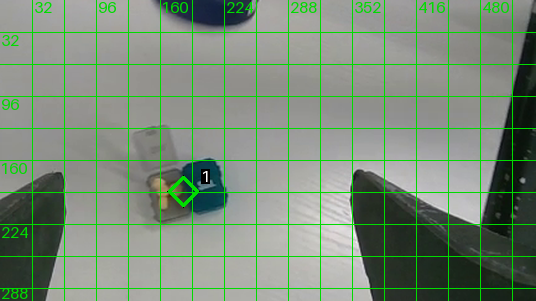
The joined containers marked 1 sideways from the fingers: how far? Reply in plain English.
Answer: Maybe 2.2 cm to the left.
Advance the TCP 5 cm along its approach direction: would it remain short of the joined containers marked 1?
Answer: Yes.
